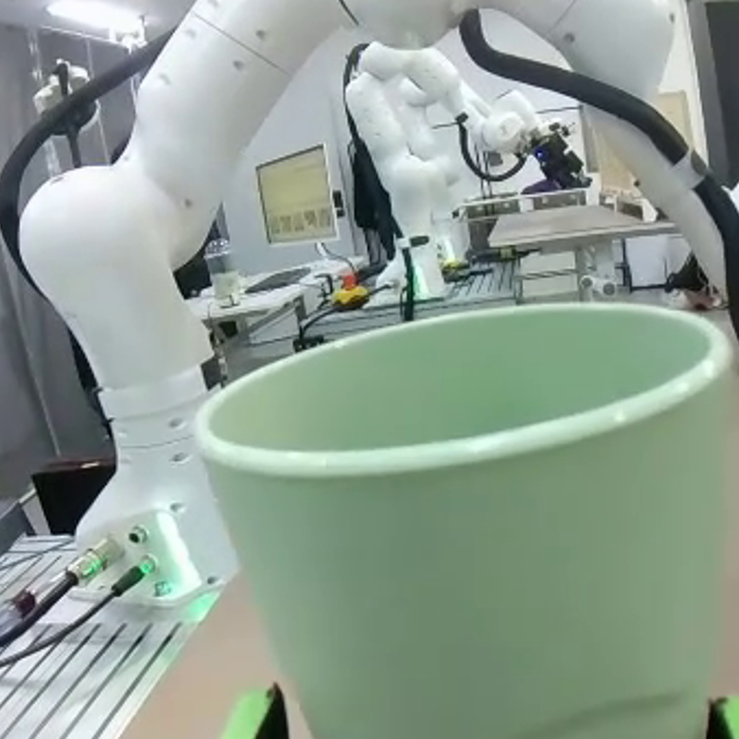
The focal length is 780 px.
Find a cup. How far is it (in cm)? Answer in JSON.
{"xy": [497, 628], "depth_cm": 8.7}
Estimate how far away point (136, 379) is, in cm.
64.0
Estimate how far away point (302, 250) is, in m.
3.502
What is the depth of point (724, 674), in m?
0.287
